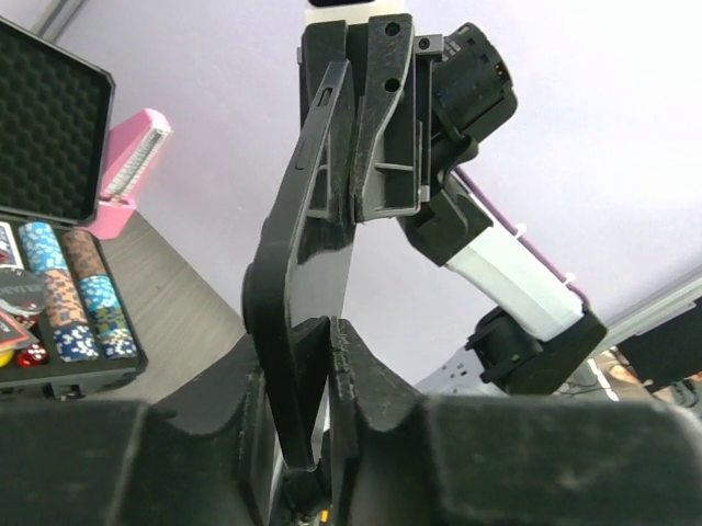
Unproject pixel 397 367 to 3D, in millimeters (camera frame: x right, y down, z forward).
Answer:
(89, 207, 948)

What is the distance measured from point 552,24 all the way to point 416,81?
1.848 feet

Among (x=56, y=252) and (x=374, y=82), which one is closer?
(x=374, y=82)

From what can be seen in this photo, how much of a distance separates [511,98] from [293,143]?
501 mm

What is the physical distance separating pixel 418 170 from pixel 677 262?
77.5 cm

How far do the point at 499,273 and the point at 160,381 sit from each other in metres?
0.45

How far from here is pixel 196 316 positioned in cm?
76.3

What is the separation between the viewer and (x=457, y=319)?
894mm

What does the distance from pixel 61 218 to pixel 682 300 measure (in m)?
0.98

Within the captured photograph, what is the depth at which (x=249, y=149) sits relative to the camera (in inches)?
31.29

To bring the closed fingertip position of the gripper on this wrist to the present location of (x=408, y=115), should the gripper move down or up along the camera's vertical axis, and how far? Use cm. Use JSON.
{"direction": "up", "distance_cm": 9.5}

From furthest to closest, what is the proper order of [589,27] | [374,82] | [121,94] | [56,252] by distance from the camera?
[121,94]
[589,27]
[56,252]
[374,82]

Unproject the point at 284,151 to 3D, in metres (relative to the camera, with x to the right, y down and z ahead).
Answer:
(-0.114, -0.188, 0.794)

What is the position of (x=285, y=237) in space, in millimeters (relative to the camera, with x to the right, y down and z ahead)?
(-14, -5, 98)

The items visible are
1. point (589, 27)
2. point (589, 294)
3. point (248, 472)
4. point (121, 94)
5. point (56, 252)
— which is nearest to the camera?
point (248, 472)

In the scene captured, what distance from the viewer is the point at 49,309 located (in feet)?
1.52

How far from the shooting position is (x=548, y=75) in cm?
73.4

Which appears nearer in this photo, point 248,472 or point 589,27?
point 248,472

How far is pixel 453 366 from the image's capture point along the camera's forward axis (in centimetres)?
57.1

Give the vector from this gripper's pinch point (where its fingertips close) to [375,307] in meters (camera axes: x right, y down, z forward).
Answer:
(0.061, 0.064, 0.750)

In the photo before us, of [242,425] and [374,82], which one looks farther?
[374,82]

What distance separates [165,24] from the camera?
28.62 inches

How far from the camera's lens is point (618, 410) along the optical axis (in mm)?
36

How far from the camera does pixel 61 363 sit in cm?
44.3

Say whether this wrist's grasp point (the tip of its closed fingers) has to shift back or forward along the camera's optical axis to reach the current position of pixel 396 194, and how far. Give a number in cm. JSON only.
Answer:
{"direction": "forward", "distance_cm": 10.5}

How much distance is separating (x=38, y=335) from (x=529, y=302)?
0.48m

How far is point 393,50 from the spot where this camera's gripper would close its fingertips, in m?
0.15
